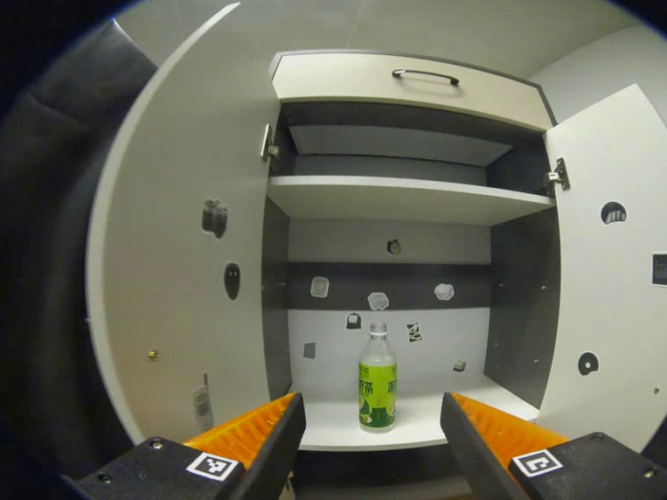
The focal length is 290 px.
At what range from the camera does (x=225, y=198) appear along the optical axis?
0.245 m

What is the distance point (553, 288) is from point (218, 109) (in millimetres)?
535

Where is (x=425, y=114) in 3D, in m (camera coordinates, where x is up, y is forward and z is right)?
(0.266, 0.404, 0.144)

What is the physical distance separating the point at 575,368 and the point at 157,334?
0.495 m

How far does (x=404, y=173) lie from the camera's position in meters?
0.644

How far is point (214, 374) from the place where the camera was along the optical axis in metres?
0.202

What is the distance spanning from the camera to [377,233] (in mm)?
626

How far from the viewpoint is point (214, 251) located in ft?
0.747

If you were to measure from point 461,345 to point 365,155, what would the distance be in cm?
57.4

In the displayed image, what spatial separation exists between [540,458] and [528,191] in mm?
545

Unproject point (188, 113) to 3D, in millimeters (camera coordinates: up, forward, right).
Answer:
(112, 157, -106)

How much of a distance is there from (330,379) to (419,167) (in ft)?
2.037

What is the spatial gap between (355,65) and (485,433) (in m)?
0.549

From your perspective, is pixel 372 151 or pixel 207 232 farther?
pixel 372 151

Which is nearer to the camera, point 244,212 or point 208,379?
point 208,379

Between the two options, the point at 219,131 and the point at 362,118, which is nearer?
the point at 219,131

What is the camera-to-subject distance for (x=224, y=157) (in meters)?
0.233

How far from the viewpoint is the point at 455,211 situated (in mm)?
505

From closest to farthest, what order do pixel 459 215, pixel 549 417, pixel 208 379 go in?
1. pixel 208 379
2. pixel 549 417
3. pixel 459 215

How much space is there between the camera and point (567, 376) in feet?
0.882

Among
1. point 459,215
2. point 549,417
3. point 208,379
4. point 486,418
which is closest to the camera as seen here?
point 486,418

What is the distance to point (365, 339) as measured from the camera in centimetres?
59.2

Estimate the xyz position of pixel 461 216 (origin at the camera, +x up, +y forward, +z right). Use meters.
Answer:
(0.086, 0.542, 0.265)
